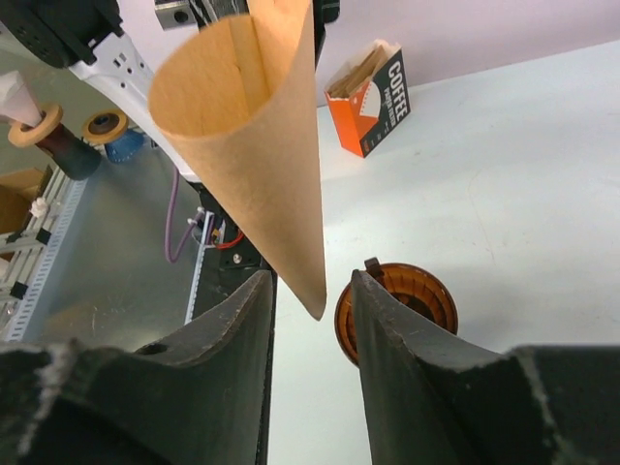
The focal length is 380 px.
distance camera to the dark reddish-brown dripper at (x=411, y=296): 37 cm
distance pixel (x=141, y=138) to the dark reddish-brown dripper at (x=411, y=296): 76 cm
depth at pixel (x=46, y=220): 81 cm
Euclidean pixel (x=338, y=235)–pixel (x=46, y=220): 66 cm
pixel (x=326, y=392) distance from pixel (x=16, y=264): 70 cm
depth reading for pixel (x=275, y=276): 59 cm
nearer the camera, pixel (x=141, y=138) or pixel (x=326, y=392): Pixel (x=326, y=392)
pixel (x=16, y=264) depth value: 77 cm
